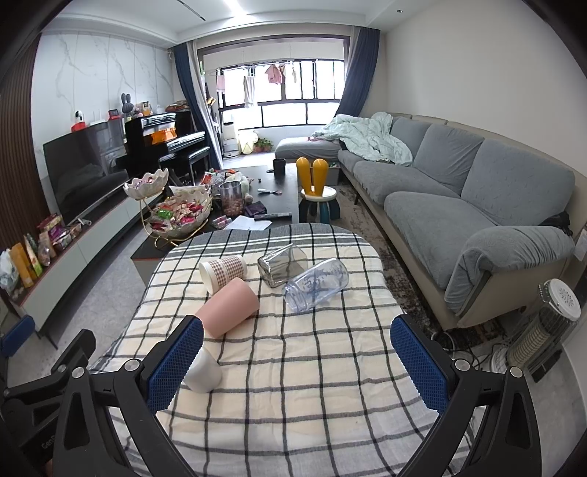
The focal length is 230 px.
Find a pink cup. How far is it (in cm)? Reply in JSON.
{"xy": [235, 302], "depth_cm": 37.0}
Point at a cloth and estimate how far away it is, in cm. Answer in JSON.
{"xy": [314, 391], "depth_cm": 28.9}
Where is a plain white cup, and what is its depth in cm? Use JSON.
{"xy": [204, 373], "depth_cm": 27.0}
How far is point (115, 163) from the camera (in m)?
1.632
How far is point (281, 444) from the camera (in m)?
0.221
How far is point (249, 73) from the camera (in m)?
3.221
